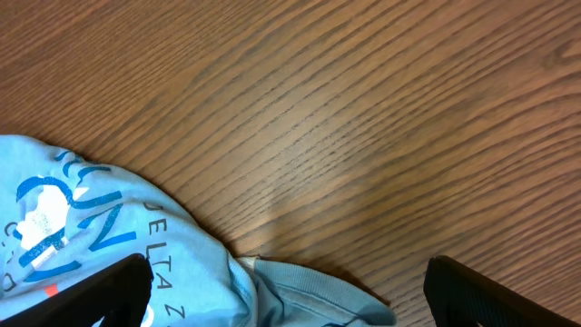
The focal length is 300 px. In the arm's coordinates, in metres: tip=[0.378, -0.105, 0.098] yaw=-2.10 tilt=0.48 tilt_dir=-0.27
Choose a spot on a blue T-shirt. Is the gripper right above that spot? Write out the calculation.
Blue T-shirt: pixel (87, 216)
Going straight down, the gripper lands at: (309, 218)
Offset right in the picture ≈ -0.144 m
Offset up in the picture ≈ 0.001 m
Picture right, in the arm's axes = (cos(yaw), sin(yaw)) = (cos(-2.10), sin(-2.10)) = (-0.505, -0.863)
Picture up, in the arm's axes = (-sin(yaw), cos(yaw)) = (0.863, -0.505)
Move = offset right × picture right + offset up × picture up = -0.144 × (-0.505, -0.863) + 0.001 × (0.863, -0.505) = (0.074, 0.124) m
Target = tip + move = (0.378, -0.105) + (0.074, 0.124) = (0.452, 0.019) m
Distance to move = √(0.074² + 0.124²) = 0.144 m
Lined up (within 0.02 m)? 0.144 ≥ 0.02, so no
